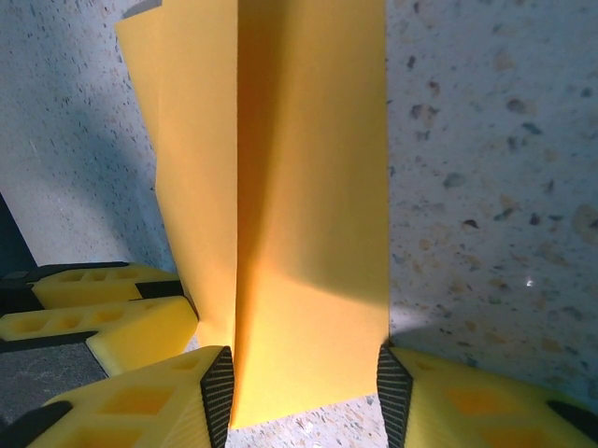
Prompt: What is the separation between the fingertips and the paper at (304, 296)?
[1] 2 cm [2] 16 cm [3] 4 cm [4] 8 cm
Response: [1] 2 cm

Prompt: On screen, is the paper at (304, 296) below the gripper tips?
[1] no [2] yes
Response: [1] no

